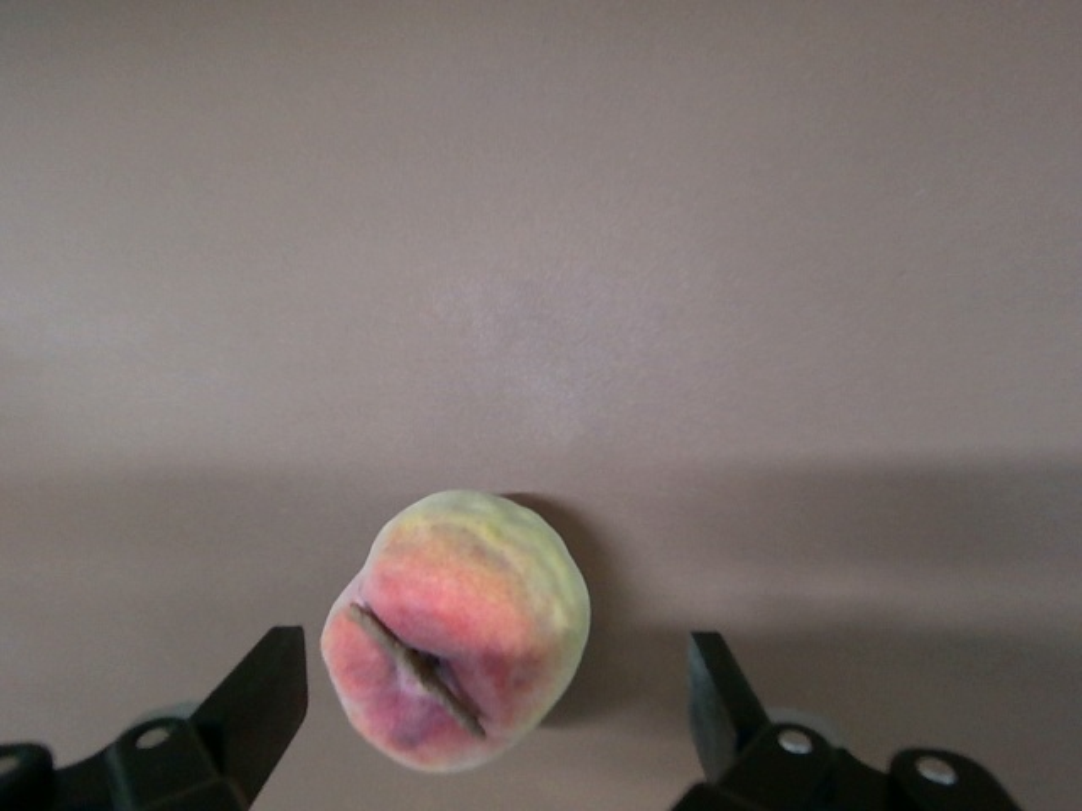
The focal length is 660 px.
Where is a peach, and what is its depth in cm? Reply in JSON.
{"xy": [452, 642], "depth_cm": 17.3}
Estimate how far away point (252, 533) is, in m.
0.273
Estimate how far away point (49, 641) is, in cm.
30.8
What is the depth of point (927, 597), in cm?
19.9
